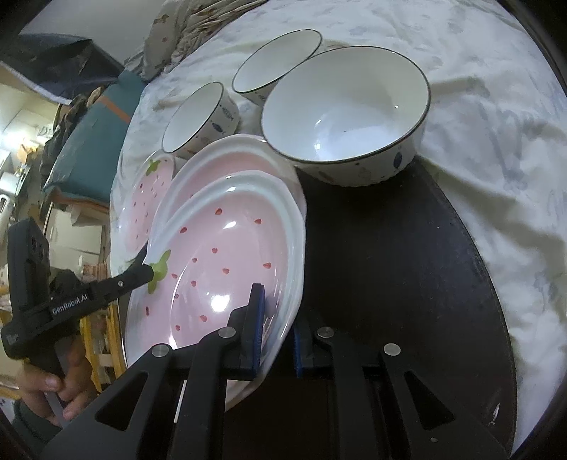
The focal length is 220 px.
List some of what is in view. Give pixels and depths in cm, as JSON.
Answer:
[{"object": "large white bowl", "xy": [347, 117], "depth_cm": 14.9}, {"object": "dark mat", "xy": [389, 265], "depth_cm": 12.5}]

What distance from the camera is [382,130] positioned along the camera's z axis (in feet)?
0.446

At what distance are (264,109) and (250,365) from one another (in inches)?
6.02

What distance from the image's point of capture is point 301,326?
8.4cm

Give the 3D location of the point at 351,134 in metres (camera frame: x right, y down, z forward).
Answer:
(0.058, -0.077, 0.148)

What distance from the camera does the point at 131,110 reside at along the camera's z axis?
0.657 m

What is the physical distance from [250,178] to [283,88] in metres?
0.076

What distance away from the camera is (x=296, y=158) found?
0.365 feet

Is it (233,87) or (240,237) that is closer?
(240,237)

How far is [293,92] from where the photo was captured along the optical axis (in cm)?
14.2

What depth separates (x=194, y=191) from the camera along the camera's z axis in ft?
0.663

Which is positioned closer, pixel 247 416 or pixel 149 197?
pixel 247 416

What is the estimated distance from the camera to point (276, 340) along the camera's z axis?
89 millimetres

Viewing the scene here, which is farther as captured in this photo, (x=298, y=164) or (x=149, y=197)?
(x=149, y=197)

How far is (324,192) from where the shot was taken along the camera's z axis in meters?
0.163

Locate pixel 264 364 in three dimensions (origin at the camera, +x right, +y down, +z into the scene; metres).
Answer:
(-0.004, 0.057, 0.083)

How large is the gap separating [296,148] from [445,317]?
0.148 m

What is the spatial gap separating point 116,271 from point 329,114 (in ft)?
1.481
